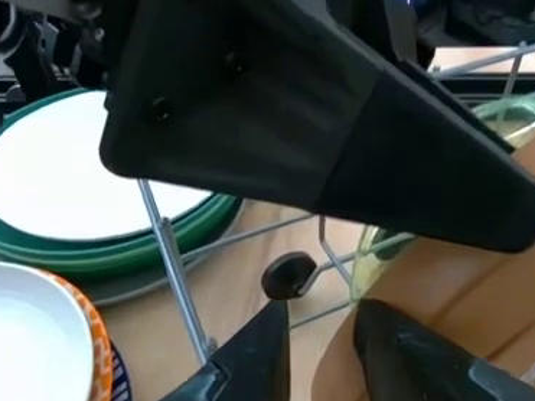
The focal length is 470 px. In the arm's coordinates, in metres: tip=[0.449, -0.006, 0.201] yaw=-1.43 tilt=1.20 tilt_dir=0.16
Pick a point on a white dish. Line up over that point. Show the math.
White dish: pixel (51, 189)
Going straight down, the gripper lands at: (322, 327)
Offset right in the image ≈ -0.211 m
Offset up in the image ≈ 0.261 m
Image right, in the arm's axes = (cos(yaw), sin(yaw)) = (cos(-1.43), sin(-1.43)) = (0.140, -0.990)
Image up, in the arm's axes = (-sin(yaw), cos(yaw)) = (0.990, 0.140)
Move = offset right × image right + offset up × image up = -0.211 × (0.140, -0.990) + 0.261 × (0.990, 0.140) = (0.229, 0.245) m
New position = tip + move = (0.449, -0.006) + (0.229, 0.245) = (0.678, 0.239) m
Distance to move = √(0.229² + 0.245²) = 0.335 m
Lined up already (within 0.02 m)? 0.335 ≥ 0.02, so no
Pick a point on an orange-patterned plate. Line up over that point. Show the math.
Orange-patterned plate: pixel (101, 384)
Going straight down, the gripper lands at: (322, 327)
Offset right in the image ≈ -0.122 m
Offset up in the image ≈ 0.083 m (measured in the arm's xy plane; from this camera angle, the point appears below the landing spot)
Image right, in the arm's axes = (cos(yaw), sin(yaw)) = (cos(-1.43), sin(-1.43)) = (0.140, -0.990)
Image up, in the arm's axes = (-sin(yaw), cos(yaw)) = (0.990, 0.140)
Move = offset right × image right + offset up × image up = -0.122 × (0.140, -0.990) + 0.083 × (0.990, 0.140) = (0.065, 0.132) m
New position = tip + move = (0.449, -0.006) + (0.065, 0.132) = (0.514, 0.126) m
Distance to move = √(0.065² + 0.132²) = 0.147 m
Lined up already (within 0.02 m)? 0.147 ≥ 0.02, so no
